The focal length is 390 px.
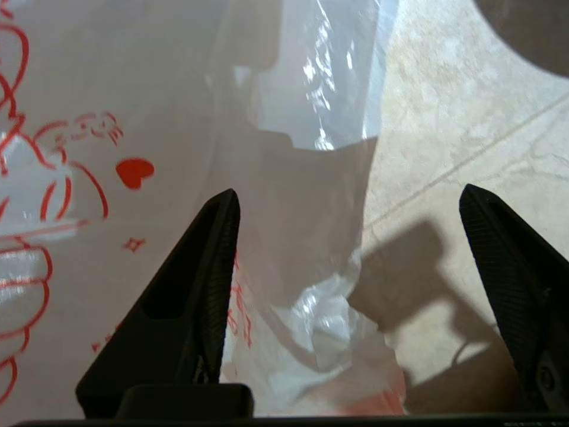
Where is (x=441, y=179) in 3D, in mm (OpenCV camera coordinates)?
(111, -24, 266)

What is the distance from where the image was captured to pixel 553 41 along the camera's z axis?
22.7 centimetres

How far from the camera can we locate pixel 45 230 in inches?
8.14

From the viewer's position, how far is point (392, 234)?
0.935 feet

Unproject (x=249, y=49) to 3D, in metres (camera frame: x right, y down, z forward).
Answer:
(-0.017, -0.080, 0.192)

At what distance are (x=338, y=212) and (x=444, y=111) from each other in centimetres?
9.6

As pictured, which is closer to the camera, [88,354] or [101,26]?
[101,26]

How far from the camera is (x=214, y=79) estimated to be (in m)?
0.202

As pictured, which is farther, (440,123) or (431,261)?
(431,261)

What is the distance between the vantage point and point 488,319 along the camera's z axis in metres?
0.348

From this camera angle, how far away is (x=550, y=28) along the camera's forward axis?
223 mm

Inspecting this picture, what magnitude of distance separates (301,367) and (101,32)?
0.211 metres

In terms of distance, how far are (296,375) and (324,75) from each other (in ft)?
0.599

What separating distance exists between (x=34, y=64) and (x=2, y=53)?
0.035 feet

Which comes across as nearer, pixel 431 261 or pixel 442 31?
pixel 442 31

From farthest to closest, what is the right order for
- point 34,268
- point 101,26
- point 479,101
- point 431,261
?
1. point 431,261
2. point 479,101
3. point 34,268
4. point 101,26

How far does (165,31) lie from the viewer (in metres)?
0.189

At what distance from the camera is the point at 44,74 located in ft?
0.580

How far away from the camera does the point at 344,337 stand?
250 mm

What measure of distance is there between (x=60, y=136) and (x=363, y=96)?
163 mm

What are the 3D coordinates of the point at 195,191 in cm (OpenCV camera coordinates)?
(-5.1, -1.3, 23.0)

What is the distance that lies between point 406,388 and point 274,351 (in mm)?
216

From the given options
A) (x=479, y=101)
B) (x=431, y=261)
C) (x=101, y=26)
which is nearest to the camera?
(x=101, y=26)
